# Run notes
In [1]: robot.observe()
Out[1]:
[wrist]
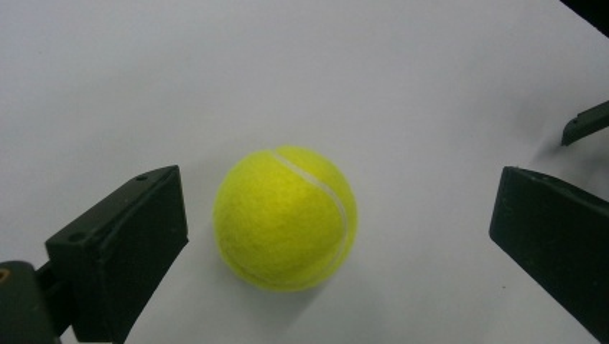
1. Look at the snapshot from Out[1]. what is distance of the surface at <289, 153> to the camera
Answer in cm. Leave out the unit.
13.4
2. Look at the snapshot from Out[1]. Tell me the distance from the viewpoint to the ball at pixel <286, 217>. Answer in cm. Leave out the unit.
11.8
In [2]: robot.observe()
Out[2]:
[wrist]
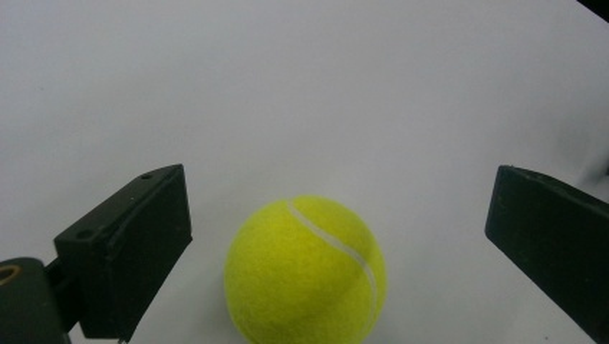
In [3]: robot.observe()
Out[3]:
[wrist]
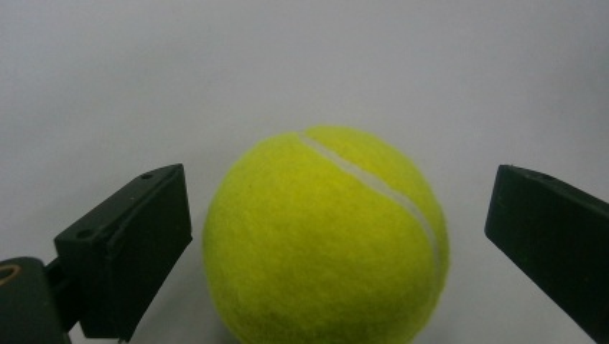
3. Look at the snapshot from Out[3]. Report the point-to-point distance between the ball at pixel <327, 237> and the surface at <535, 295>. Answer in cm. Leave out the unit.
12.8
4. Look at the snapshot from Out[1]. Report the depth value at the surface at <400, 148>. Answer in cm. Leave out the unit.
22.3
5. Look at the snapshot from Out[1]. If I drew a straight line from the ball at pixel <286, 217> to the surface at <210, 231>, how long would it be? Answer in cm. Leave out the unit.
7.1
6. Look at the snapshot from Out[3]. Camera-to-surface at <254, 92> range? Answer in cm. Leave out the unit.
14.7
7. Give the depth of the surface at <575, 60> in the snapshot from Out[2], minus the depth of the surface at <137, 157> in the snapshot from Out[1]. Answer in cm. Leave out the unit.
11.8
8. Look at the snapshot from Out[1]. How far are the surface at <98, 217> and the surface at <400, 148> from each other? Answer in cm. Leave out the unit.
19.6
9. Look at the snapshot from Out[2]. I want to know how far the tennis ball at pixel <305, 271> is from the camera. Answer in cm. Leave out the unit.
10.4
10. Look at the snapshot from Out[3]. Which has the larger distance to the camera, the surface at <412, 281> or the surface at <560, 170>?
surface at <560, 170>
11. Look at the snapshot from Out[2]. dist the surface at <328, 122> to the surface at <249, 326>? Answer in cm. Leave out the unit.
13.7
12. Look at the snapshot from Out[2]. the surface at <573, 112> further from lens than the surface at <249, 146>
yes
